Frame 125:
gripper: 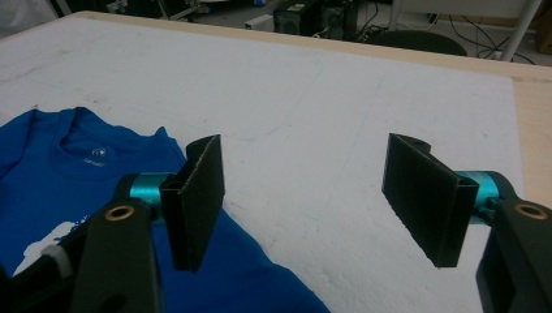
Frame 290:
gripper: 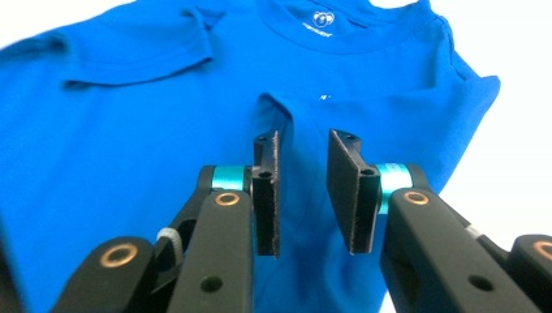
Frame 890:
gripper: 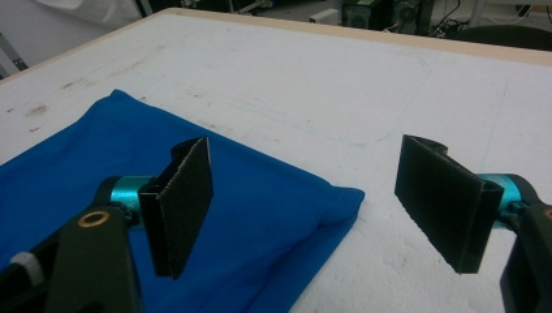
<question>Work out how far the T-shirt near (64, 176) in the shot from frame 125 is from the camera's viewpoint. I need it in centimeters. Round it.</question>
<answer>24</answer>
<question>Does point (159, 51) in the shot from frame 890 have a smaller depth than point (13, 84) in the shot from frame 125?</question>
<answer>No.</answer>
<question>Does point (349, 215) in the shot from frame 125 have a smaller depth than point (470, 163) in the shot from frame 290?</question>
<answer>No.</answer>
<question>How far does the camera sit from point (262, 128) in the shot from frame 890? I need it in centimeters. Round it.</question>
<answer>28</answer>
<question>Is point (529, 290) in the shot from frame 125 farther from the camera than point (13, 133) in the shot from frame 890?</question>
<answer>No.</answer>
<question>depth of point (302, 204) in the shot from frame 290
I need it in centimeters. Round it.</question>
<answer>12</answer>
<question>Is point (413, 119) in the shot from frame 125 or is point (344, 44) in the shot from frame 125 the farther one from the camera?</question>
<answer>point (344, 44) in the shot from frame 125</answer>
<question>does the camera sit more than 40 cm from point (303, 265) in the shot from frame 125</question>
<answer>No.</answer>
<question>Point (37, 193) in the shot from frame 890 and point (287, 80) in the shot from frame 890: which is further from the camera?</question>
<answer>point (287, 80) in the shot from frame 890</answer>
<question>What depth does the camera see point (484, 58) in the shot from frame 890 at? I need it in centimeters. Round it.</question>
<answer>32</answer>
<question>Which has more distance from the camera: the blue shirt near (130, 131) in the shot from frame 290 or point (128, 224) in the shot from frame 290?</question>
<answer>blue shirt near (130, 131) in the shot from frame 290</answer>
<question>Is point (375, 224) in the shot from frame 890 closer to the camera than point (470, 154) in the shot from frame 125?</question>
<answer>Yes.</answer>
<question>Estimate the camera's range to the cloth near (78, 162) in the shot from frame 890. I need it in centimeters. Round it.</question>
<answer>28</answer>
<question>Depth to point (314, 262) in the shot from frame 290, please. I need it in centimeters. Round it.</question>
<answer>12</answer>
